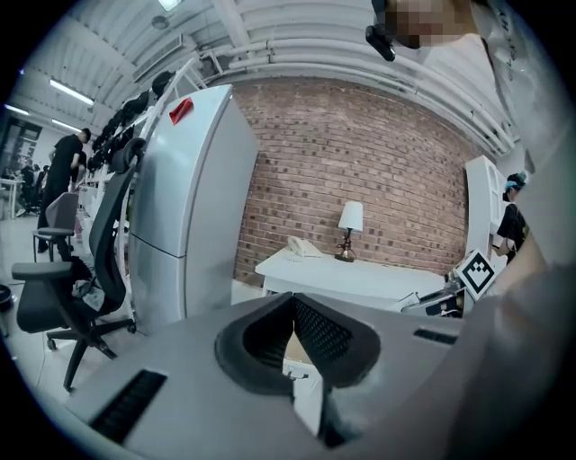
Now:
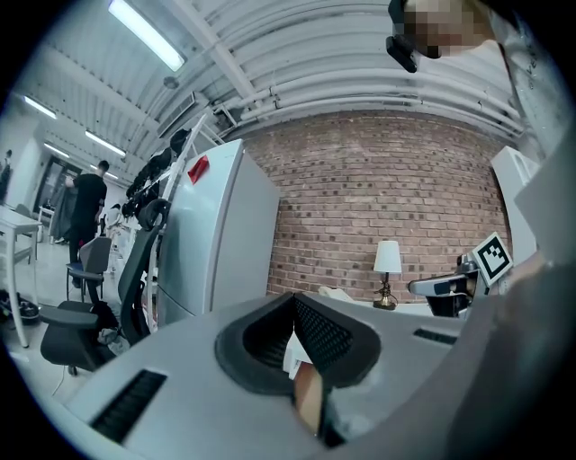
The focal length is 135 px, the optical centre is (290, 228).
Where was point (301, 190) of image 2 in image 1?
[281, 146]
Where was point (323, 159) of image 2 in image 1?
[307, 120]
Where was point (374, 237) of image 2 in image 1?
[343, 199]
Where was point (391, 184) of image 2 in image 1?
[366, 156]
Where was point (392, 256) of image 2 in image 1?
[356, 218]
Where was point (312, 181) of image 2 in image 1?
[293, 138]
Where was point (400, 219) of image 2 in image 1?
[369, 188]
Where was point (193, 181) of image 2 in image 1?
[175, 121]
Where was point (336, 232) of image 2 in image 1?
[309, 189]
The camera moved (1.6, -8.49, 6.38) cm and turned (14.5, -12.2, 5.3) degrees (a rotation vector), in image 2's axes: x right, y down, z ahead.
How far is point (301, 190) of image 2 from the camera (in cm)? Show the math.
Match in image 1: (281, 146)
Lens distortion: too large to triangulate
Depth ≈ 108.9 cm
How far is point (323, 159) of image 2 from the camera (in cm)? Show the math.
Match in image 1: (307, 120)
Lens distortion: too large to triangulate
Depth ≈ 108.9 cm
